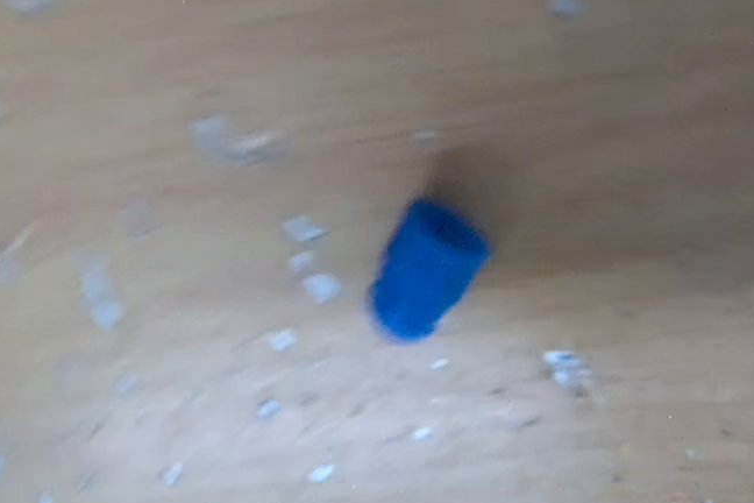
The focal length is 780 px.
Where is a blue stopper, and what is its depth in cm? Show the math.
Pixel: (434, 254)
Edge pixels: (384, 329), (460, 215)
Span in pixels = sqrt((460 - 384)**2 + (329 - 215)**2) = 137 px
Physical span ~ 2.2 cm
Distance = focal length * physical span / span in pixels = 780 * 2.2 / 137 = 12.5 cm
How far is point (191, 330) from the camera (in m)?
0.147
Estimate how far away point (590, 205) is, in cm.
13.2
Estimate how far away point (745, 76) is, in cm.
12.4
